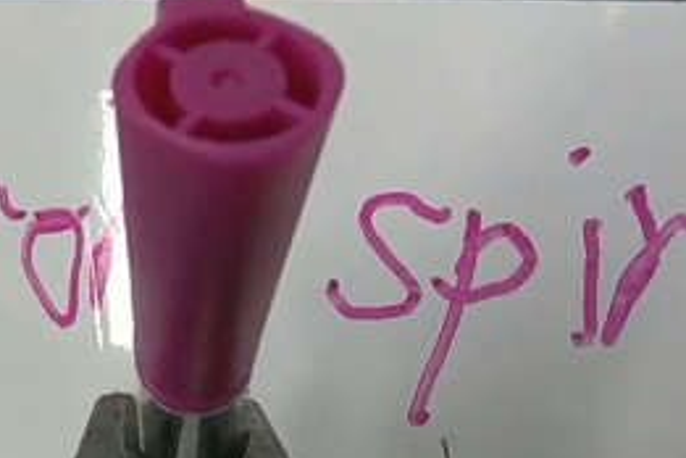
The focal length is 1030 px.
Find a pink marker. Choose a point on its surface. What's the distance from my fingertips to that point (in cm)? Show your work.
Where the fingertips would meet: at (187, 428), depth ≈ 14.9 cm
Pink marker: at (214, 222), depth ≈ 6.4 cm
Forward = object depth − fingertip depth = 6.4 − 14.9 = -8.5 cm
Right of the fingertips ≈ 0.3 cm
Down from the fingertips ≈ -2.3 cm
Straight-line distance = √(forward² + right² + down²) = √((-8.5)² + 0.3² + (-2.3)²) = 8.8 cm
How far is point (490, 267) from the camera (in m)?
0.174
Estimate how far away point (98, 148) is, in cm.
19.1
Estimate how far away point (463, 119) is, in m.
0.170
